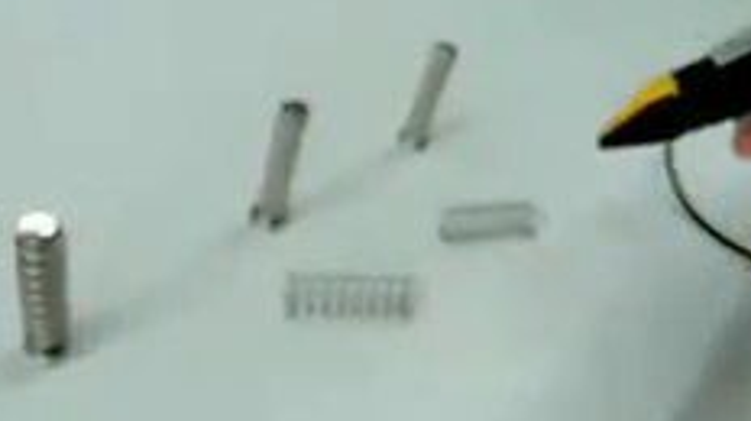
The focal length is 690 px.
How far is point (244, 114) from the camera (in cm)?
34.9
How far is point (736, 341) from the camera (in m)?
0.281
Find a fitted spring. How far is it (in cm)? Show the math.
Location: (318, 296)
Endpoints: (285, 295), (415, 299)
Apparent size = sqrt((415 - 285)^2 + (299 - 295)^2) = 130 px
True size ≈ 5.2 cm
Distance from the camera = focal length * true size / apparent size = 690 * 5.2 / 130 = 27.6 cm
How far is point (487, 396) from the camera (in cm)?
23.8
